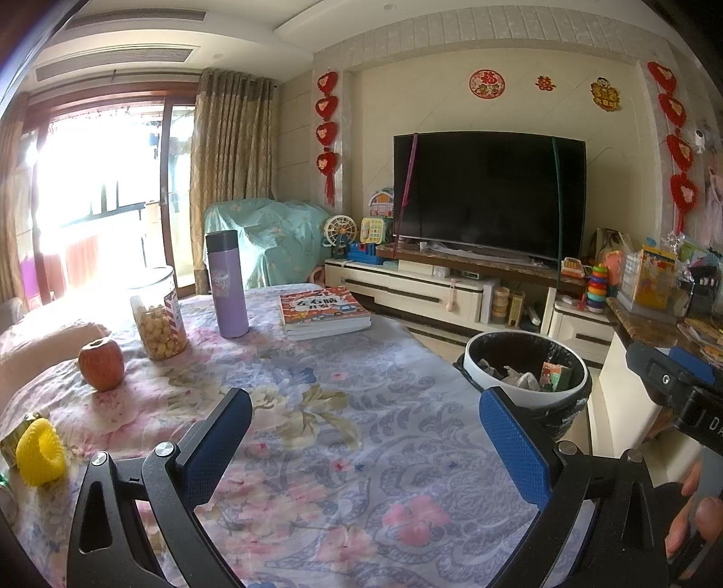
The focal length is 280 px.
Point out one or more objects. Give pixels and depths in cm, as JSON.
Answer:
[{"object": "low white media cabinet", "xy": [407, 290], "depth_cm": 166.0}, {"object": "large television", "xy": [488, 195], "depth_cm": 136.6}, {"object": "table", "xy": [316, 407], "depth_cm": 30.9}]

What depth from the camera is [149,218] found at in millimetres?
2414

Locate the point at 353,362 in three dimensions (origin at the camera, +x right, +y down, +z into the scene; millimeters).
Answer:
(-18, 71, 405)

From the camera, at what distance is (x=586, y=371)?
0.312 metres

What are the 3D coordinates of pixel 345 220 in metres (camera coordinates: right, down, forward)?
(-0.150, -0.670, 1.968)

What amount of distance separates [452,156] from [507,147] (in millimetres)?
344

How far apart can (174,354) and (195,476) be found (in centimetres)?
45.7

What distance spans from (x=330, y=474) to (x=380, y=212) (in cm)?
195.7

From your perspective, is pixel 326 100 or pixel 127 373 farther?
pixel 326 100

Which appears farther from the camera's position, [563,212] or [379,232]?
[379,232]

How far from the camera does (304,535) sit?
16.2 cm

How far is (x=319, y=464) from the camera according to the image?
0.766ft

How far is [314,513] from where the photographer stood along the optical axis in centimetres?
18.3

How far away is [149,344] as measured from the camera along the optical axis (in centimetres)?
39.2

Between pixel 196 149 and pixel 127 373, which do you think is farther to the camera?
pixel 196 149

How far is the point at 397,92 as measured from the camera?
1.621m

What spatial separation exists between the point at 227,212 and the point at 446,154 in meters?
1.675

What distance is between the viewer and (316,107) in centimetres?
185.9
